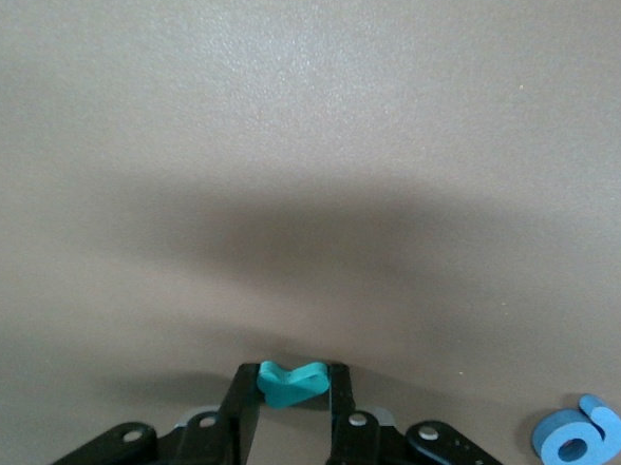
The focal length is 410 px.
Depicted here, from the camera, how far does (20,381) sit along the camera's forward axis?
160 mm

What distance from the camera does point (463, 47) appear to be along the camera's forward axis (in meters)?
0.13

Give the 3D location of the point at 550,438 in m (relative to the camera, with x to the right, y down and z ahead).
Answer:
(0.093, 0.080, 0.156)

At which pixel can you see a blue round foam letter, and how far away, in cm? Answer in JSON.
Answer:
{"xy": [580, 439], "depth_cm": 15.7}

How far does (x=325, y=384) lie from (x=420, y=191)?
0.08m

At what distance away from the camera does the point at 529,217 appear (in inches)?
5.64

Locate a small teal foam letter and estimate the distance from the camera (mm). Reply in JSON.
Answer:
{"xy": [290, 383], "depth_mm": 151}

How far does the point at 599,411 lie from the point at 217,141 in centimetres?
17.4

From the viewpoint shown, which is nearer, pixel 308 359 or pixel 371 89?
pixel 371 89

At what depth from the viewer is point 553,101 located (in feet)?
0.44

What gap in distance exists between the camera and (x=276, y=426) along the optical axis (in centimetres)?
16.2

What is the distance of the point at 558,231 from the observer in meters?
0.14

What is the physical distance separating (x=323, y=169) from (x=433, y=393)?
0.318 feet

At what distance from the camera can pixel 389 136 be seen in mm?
139

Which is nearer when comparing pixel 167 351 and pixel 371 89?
pixel 371 89

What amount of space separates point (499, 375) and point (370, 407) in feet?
0.17

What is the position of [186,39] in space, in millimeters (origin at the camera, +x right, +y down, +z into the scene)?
(-41, -63, 134)

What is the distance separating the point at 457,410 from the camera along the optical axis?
0.16 meters
